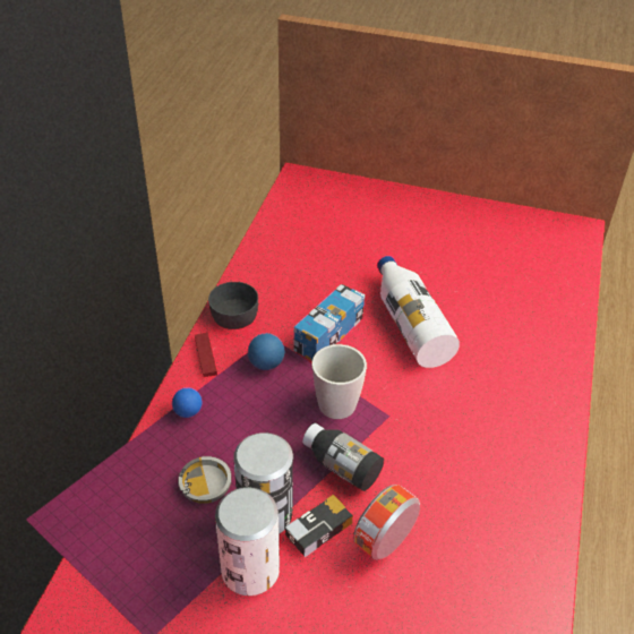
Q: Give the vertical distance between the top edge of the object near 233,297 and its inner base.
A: 3.2 centimetres
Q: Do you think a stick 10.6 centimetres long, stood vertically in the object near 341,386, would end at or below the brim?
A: no
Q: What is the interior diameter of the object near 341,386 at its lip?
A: 6.5 centimetres
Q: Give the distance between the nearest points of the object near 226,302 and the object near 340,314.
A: 8.0 centimetres
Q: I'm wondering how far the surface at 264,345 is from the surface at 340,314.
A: 12.4 centimetres
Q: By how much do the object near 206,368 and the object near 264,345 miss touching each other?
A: 4.7 centimetres
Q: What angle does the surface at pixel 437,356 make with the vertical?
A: 0°
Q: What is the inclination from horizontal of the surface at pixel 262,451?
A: 0°
